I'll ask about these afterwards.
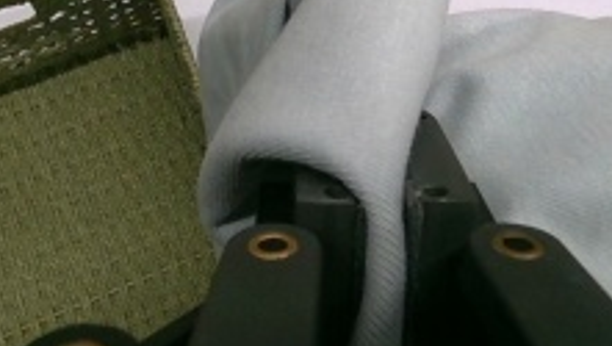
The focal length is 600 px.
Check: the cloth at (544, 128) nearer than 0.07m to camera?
no
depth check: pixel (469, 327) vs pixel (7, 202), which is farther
pixel (7, 202)
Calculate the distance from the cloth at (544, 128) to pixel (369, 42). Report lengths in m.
0.084m
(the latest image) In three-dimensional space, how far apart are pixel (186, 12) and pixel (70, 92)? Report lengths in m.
0.114m
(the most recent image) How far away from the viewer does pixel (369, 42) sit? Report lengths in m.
0.092m
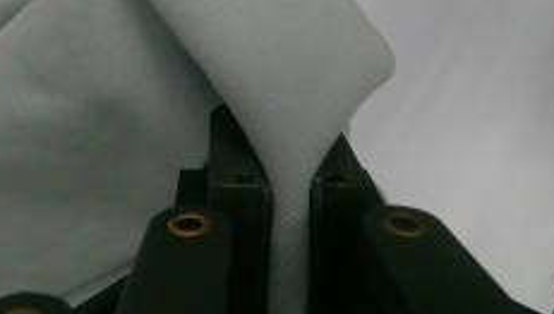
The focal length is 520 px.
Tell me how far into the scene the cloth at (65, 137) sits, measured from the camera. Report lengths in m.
0.143m
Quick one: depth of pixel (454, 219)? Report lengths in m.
0.265m
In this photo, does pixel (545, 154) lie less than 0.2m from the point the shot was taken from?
no
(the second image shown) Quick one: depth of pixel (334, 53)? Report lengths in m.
0.098m
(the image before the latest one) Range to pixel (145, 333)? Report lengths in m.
0.426m
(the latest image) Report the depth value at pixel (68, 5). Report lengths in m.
0.125m
